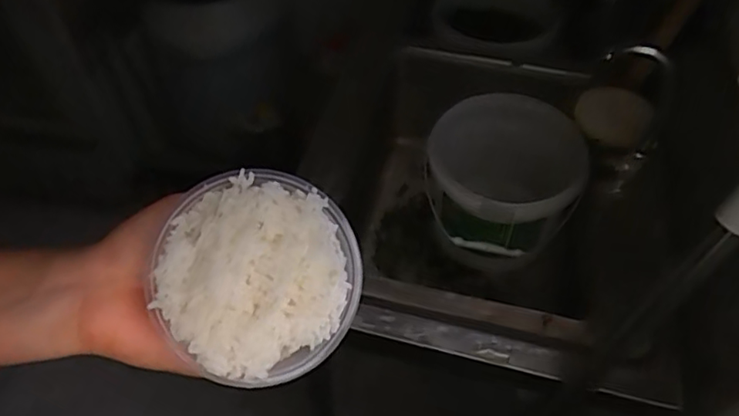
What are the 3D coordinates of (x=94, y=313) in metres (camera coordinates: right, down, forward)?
(-0.142, 0.055, 0.306)

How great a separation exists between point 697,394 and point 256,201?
48.3cm

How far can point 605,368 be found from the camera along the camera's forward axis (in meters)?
0.61

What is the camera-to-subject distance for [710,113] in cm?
65.4

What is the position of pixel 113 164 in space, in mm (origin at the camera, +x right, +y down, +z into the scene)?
(-727, -123, 1672)

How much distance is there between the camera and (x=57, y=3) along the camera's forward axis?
1.33 meters

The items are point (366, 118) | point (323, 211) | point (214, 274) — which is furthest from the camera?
point (366, 118)

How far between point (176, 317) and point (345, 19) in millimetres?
1145

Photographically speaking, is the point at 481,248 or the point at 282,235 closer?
the point at 282,235

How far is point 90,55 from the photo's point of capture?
1419 millimetres

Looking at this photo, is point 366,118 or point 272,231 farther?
point 366,118

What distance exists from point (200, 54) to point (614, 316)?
1205 millimetres

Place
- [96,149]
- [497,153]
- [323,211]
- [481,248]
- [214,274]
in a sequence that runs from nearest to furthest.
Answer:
1. [214,274]
2. [323,211]
3. [481,248]
4. [497,153]
5. [96,149]

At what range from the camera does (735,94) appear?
617 millimetres

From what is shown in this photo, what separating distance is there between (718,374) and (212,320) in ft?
1.56

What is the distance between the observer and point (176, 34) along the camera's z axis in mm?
1472

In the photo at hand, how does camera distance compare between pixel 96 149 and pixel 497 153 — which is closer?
pixel 497 153

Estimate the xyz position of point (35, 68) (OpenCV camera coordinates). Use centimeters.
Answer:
(-83.8, -35.1, 146.9)

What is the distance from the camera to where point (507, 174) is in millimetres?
991

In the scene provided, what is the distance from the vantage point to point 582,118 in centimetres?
87.7

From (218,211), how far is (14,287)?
116mm

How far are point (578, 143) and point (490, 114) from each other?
140 millimetres

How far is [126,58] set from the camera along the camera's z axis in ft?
4.69
